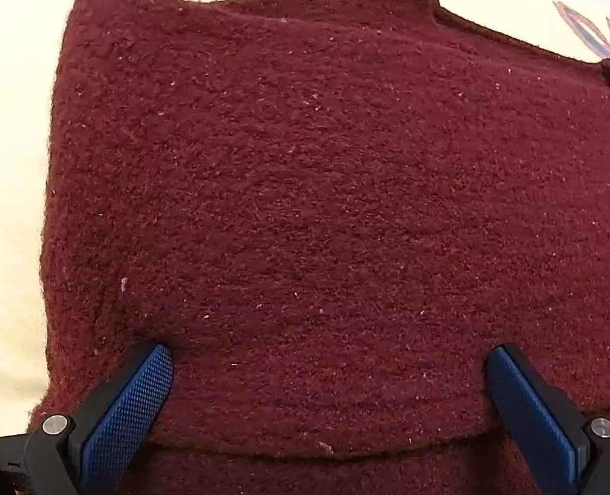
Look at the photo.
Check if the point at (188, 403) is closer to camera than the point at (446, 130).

Yes

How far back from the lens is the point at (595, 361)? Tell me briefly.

101 mm or so.

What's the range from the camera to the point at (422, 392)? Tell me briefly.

96 mm or so.

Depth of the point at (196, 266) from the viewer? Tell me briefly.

Around 101 mm.

